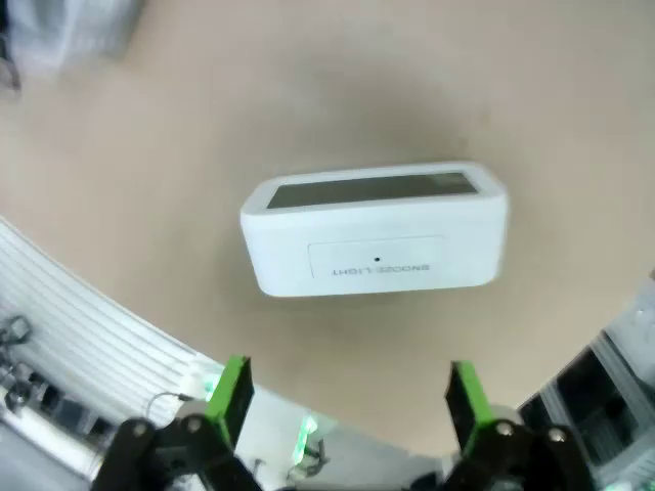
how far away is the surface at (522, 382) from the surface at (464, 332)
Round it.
I get 9cm.
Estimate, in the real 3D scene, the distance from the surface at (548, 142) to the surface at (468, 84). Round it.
Looks like 7cm.
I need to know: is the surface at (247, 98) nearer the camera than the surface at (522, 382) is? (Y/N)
Y
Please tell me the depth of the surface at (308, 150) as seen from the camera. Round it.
22cm or so.
